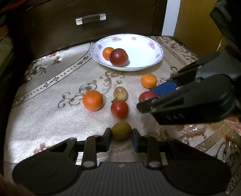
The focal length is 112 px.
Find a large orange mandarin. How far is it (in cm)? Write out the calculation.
Location: (93, 100)
Endpoints: (82, 100), (103, 100)
Apparent size = 103 - 82 = 21 px
Real size: about 3.4 cm
Depth = focal length * real size / apparent size = 112 * 3.4 / 21 = 18.1 cm
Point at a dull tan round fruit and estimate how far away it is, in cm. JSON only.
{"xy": [120, 94], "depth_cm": 18.3}
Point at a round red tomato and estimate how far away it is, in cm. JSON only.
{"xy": [119, 109], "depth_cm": 16.6}
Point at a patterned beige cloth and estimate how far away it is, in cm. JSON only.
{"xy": [45, 117], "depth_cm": 17.4}
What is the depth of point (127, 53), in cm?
27.7
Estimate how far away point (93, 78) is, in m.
0.23
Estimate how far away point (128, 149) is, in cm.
15.1
